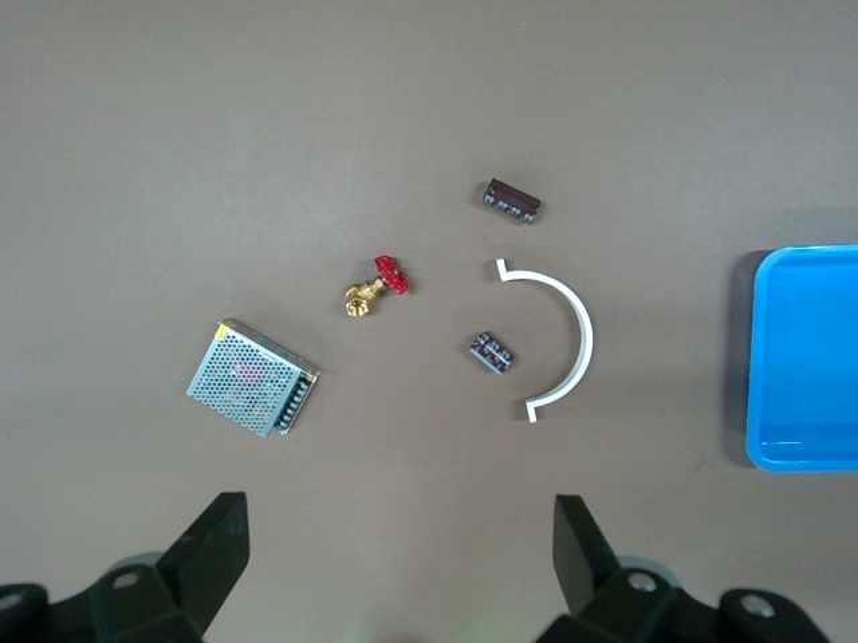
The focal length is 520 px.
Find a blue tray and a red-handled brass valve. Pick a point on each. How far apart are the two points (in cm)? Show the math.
Blue tray: at (802, 394), depth ~ 62.3 cm
Red-handled brass valve: at (392, 277), depth ~ 58.3 cm
Gap in the image plane ~ 51.1 cm
Depth gap = 62.3 - 58.3 = 4.0 cm
Distance = sqrt(gap in the image plane**2 + depth gap**2) = sqrt(51.1**2 + 4.0**2) = 51.3 cm
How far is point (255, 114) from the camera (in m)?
0.604
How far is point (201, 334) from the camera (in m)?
0.646
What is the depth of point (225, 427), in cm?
66.2
